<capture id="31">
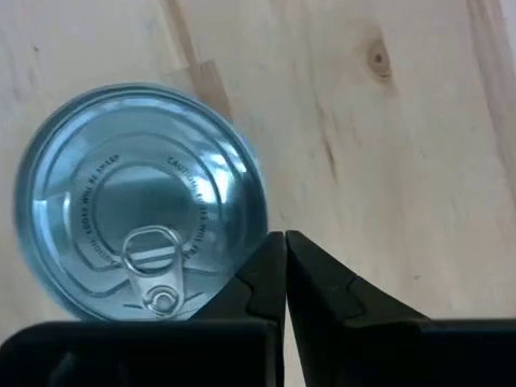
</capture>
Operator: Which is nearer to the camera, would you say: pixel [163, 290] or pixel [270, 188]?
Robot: pixel [163, 290]
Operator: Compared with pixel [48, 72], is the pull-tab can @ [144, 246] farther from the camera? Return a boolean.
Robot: false
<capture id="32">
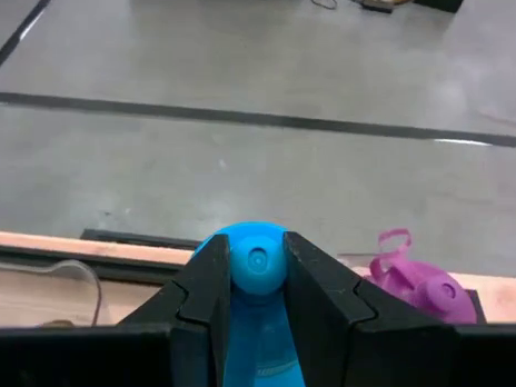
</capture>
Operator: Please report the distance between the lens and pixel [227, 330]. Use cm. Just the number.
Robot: 8.5
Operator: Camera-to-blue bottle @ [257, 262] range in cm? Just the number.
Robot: 10.0
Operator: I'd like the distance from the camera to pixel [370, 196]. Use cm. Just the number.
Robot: 152.6
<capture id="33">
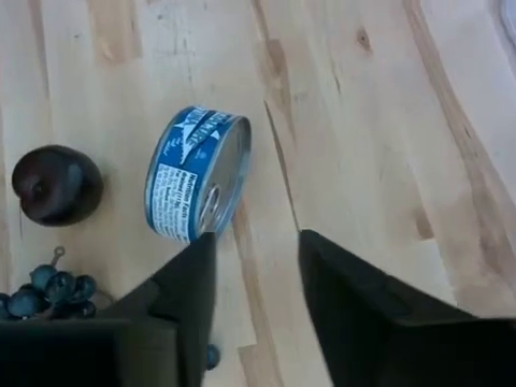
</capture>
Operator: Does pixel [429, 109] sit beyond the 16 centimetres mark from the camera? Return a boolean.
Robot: true
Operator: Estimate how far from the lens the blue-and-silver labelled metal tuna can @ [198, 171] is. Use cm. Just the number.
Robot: 17.4
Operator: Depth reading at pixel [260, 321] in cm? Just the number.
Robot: 23.9
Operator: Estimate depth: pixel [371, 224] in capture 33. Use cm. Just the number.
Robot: 24.6
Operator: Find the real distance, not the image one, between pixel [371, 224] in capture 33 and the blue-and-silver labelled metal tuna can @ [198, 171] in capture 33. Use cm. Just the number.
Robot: 13.3
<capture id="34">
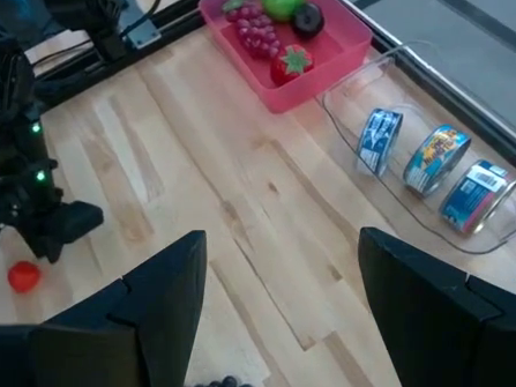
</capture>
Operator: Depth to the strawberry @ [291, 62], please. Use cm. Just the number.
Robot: 55.0
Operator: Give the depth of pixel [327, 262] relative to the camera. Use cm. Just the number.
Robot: 47.2
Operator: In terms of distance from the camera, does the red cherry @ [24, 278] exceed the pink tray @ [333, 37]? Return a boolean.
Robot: false
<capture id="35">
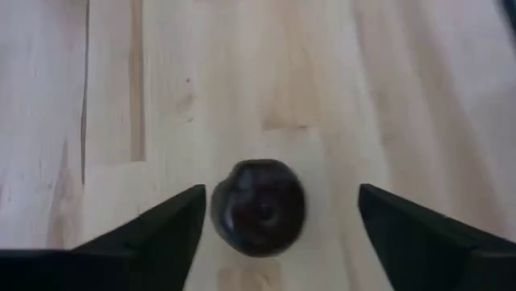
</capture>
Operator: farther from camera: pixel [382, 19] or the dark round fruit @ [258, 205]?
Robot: pixel [382, 19]
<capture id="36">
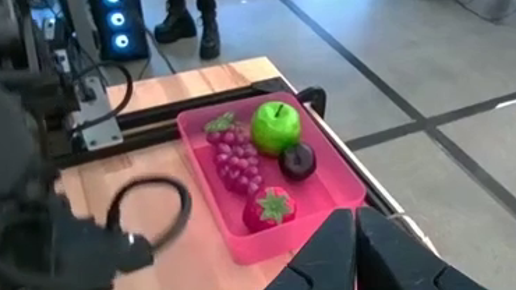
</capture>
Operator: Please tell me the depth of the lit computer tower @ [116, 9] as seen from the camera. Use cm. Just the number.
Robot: 238.4
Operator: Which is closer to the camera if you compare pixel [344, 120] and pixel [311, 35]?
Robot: pixel [344, 120]
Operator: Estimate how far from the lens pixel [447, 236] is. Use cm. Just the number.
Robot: 164.0
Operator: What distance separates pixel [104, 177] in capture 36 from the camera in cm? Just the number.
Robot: 68.3
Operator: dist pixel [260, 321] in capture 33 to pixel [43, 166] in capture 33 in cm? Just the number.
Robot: 17.8
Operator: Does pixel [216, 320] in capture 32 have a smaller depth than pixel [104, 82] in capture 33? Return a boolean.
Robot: true
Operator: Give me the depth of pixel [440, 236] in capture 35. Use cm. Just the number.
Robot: 6.6
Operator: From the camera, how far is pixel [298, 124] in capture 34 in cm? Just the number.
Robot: 57.2
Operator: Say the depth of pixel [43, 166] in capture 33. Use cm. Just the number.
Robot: 21.9
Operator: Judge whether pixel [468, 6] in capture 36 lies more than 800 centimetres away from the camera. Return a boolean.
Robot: false
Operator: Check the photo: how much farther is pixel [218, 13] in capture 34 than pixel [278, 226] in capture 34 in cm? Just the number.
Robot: 15.0
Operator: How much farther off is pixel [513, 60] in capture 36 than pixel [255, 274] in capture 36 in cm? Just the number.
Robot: 211.0
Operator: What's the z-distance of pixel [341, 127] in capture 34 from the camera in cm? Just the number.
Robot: 55.8
